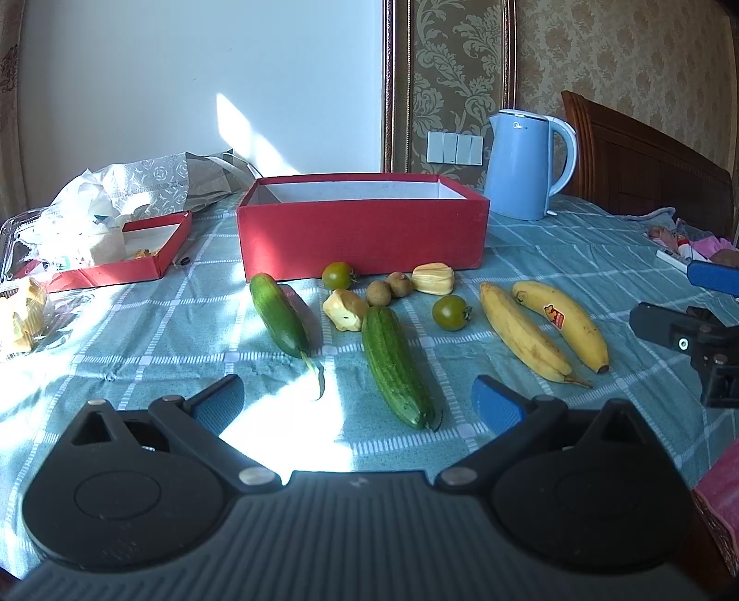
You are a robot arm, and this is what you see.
Estimate the distance from the camera to pixel [203, 65]. Give it in cm. Round it. Just the number.
Answer:
75
what depth is pixel [301, 88] at
Give it in cm. Round it. Just the number.
Answer:
83
From this vantage point, how far off is pixel [71, 269], in cm? Round it. Just the number.
Answer:
38
Length of the straight line joining pixel [567, 478] and pixel [301, 88], in cm? Round it. Just the number.
Answer:
101
